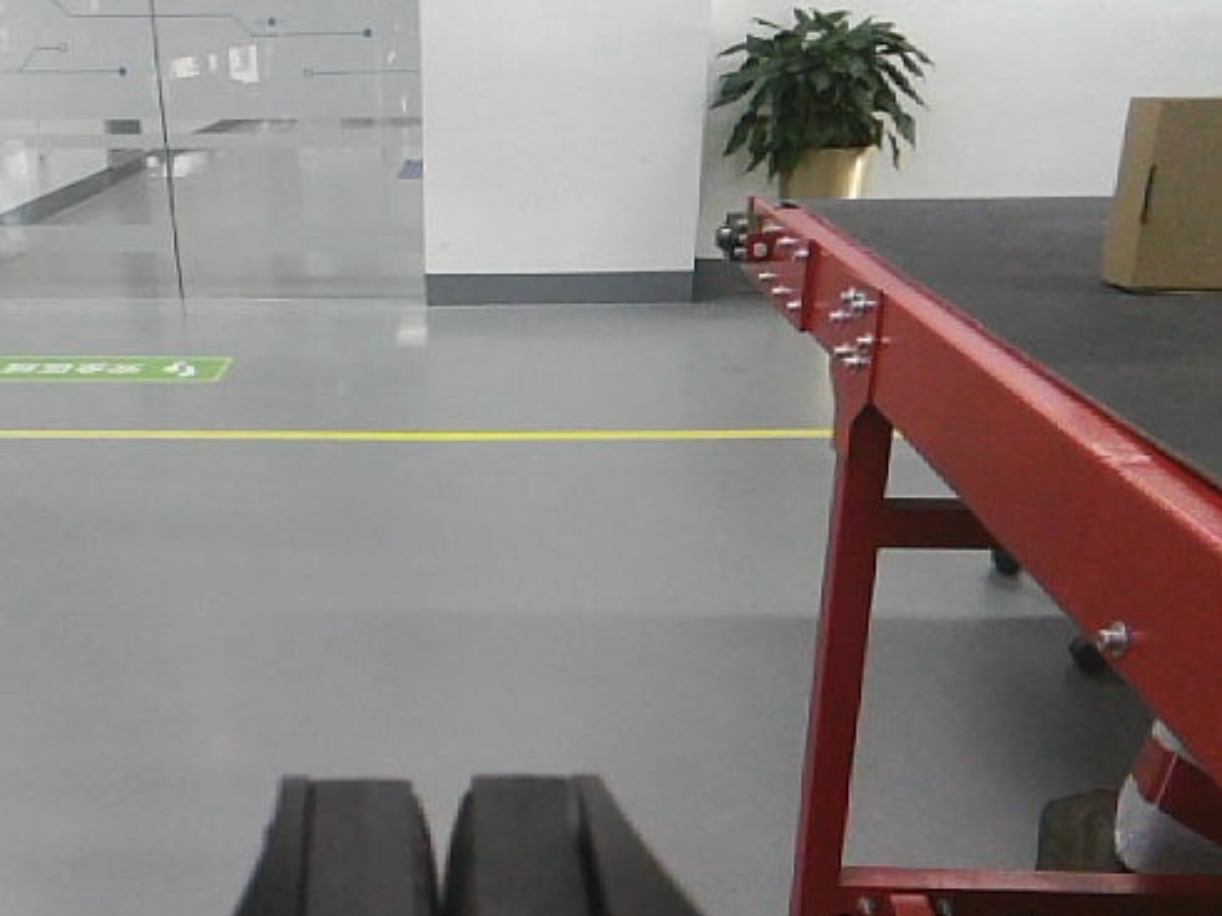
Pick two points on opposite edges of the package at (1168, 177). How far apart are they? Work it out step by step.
Real size ≈ 17.1 cm
Edges: (1168, 98), (1168, 289)
Size in pixels = 289 - 98 = 191 px
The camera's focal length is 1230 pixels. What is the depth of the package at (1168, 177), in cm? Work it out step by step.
Depth = focal length · real size / size in pixels = 1230 · 17.1 / 191 = 110.1 cm
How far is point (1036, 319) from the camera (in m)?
0.99
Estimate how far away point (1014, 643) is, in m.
2.02
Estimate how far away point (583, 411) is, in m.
3.12
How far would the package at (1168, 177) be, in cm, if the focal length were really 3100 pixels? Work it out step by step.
Depth = focal length · real size / size in pixels = 3100 · 17.1 / 191 = 277.5 cm
